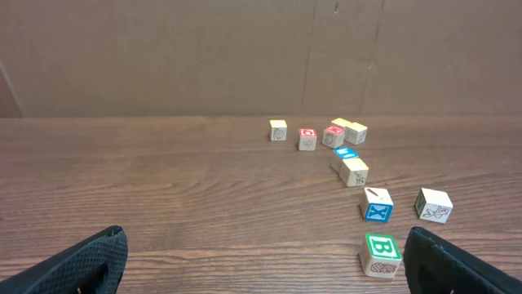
[INFO] the cream wooden cube located at column 354, row 168 distance along gripper axis: 26.3 centimetres
[INFO] the cream wooden cube located at column 354, row 168 L-R distance from jaws: right: 13.4 centimetres
